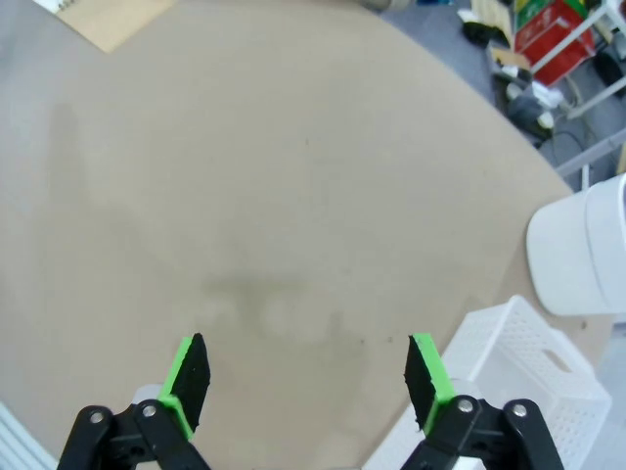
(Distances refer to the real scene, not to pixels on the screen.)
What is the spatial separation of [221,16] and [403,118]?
23.3 centimetres

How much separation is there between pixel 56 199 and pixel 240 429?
0.27m

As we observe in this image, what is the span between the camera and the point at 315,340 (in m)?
0.29

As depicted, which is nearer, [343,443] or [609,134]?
[343,443]

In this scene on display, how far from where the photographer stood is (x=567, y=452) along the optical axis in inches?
10.44

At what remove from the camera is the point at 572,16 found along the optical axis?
1.26 m

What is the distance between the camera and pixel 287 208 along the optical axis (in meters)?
0.31

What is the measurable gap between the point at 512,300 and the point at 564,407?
208 millimetres

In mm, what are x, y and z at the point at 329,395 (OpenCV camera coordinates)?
(13, 129, 288)

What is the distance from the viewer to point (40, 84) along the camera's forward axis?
280mm

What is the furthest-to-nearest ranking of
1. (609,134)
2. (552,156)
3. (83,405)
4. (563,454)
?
(609,134) → (552,156) → (563,454) → (83,405)

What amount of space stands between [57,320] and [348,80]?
366 millimetres

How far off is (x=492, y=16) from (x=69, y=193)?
2.31 meters

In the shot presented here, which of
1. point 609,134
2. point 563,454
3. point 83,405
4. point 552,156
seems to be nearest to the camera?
point 83,405

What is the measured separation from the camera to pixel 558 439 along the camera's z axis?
0.952ft

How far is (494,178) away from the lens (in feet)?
1.17

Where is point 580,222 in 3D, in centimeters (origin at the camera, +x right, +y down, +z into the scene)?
(24.9, -2.1, 26.6)

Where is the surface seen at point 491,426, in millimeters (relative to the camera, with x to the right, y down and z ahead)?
(51, 52, 84)

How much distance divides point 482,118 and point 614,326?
368 millimetres

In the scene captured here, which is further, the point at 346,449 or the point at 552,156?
the point at 552,156

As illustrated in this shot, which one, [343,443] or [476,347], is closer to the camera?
[476,347]

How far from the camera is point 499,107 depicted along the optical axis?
1.52m

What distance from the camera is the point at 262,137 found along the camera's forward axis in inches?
12.39
